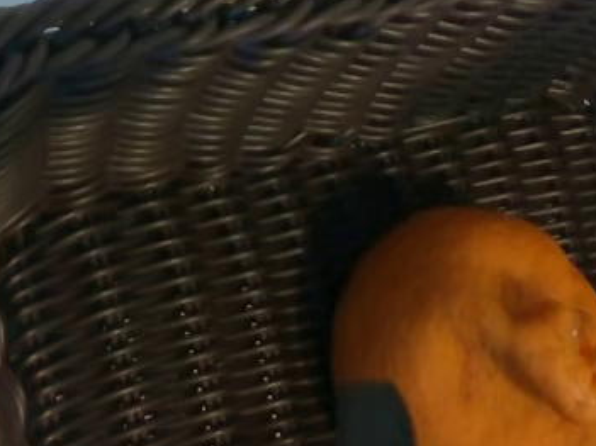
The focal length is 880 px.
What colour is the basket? dark brown
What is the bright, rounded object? an orange
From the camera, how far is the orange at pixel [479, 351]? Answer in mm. Approximately 196 millimeters
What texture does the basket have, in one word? woven
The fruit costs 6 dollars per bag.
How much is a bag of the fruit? 6 dollars
